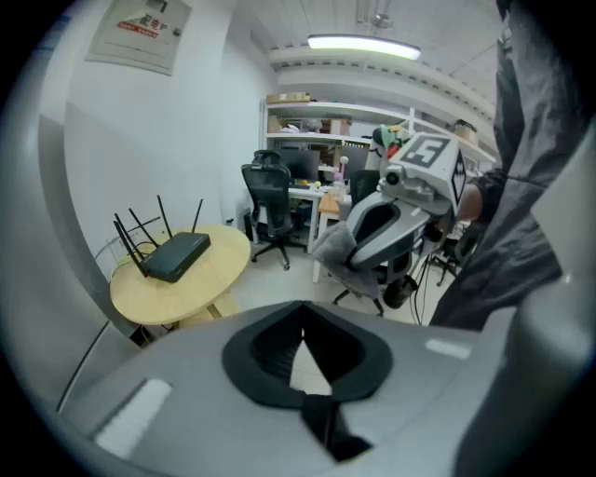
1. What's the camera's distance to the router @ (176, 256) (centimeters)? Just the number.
36.5
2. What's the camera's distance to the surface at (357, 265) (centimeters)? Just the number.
12.1
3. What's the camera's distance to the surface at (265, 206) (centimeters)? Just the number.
116.1
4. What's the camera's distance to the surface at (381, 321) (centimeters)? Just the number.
6.9
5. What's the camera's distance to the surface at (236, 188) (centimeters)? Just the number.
142.2
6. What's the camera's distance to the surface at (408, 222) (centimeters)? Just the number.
11.8
